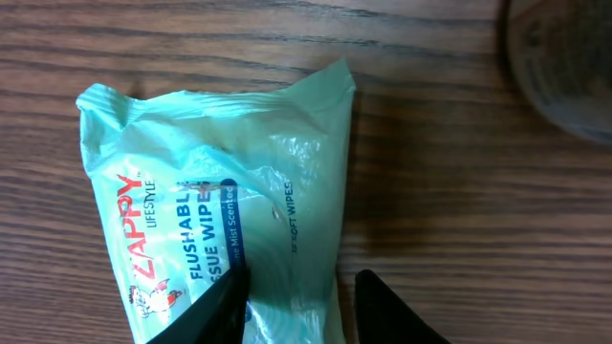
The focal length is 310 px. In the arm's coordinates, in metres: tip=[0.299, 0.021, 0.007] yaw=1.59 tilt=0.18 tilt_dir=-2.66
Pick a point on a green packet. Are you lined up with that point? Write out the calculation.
Green packet: at (215, 166)
Spot straight below the gripper: (302, 284)
Offset right in the image ≈ -0.023 m
Offset up in the image ≈ 0.037 m
Image right, in the arm's axes = (cos(yaw), sin(yaw)) = (cos(1.59), sin(1.59)) = (-0.019, 1.000)
Image up, in the arm's axes = (-sin(yaw), cos(yaw)) = (-1.000, -0.019)
Move = offset right * image right + offset up * image up = -0.023 * (-0.019, 1.000) + 0.037 * (-1.000, -0.019) = (-0.037, -0.024) m
Target = tip + move = (0.299, 0.021) + (-0.037, -0.024) = (0.262, -0.003) m
Distance to move = sqrt((-0.037)^2 + (-0.024)^2) = 0.044 m
Lined up (within 0.02 m)? 0.044 >= 0.02, so no
